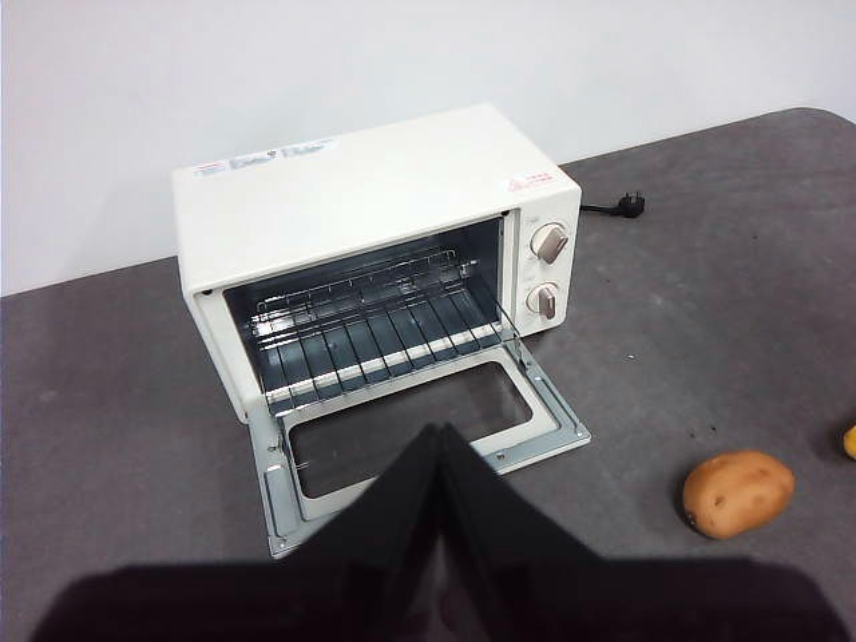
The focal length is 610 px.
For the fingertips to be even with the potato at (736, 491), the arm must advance 30 cm.
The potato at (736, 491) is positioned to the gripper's right.
